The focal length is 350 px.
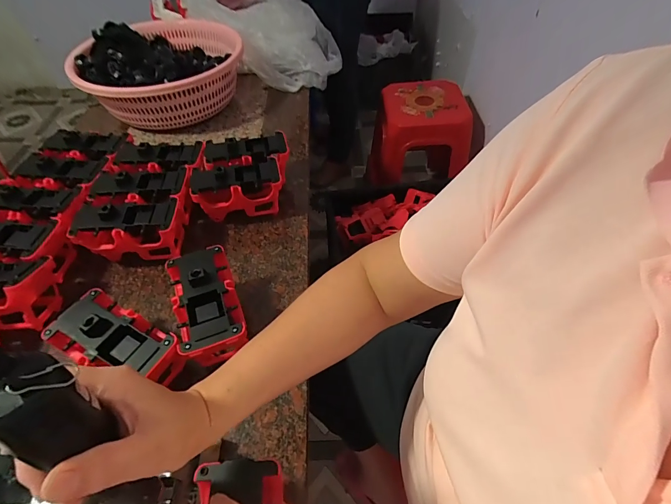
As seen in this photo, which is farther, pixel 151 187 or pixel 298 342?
pixel 151 187

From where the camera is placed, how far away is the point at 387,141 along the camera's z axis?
49.78 inches

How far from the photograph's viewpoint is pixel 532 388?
7.73 inches

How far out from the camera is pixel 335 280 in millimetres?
356

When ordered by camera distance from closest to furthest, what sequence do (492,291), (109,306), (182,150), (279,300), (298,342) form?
(492,291) < (298,342) < (109,306) < (279,300) < (182,150)

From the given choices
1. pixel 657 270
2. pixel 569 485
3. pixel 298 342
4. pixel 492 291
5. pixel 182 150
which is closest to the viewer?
pixel 657 270

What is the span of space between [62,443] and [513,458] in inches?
9.39

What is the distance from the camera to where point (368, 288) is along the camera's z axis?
1.143ft

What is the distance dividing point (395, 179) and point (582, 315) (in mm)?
1422

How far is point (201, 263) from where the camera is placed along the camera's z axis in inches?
19.17

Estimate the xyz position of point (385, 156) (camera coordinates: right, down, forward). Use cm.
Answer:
(19.2, -37.0, 136.3)

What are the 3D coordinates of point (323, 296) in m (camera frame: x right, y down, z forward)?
(-0.012, 0.044, 0.345)

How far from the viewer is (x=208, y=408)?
0.868 feet

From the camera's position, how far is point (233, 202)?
61.5 cm

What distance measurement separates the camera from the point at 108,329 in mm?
433

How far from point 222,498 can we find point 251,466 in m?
0.12

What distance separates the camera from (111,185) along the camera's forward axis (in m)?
0.60

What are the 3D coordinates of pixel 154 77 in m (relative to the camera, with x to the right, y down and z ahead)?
(-0.396, -0.380, 0.771)

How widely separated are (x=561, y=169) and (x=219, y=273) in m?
0.42

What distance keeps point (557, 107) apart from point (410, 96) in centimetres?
117.1

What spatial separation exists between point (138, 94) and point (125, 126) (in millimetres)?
184

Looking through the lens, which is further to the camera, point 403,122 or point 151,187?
point 403,122

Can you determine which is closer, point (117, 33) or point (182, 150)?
point (182, 150)
